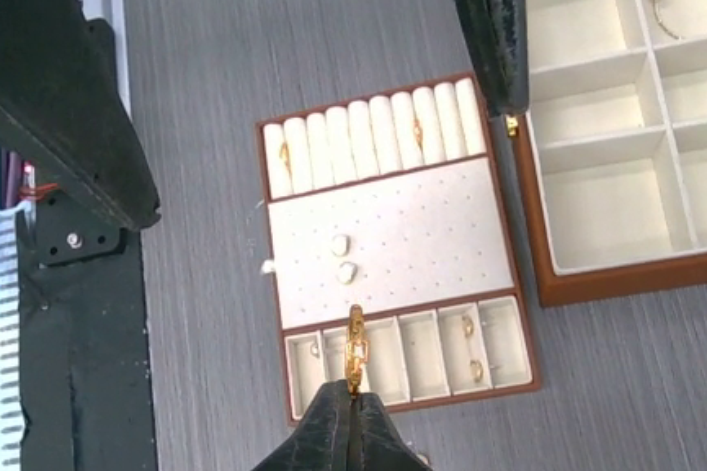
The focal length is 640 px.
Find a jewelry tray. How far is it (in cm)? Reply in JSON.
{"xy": [392, 172], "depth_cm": 41.7}
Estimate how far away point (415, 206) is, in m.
0.410
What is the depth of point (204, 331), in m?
0.446
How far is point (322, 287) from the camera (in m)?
0.410
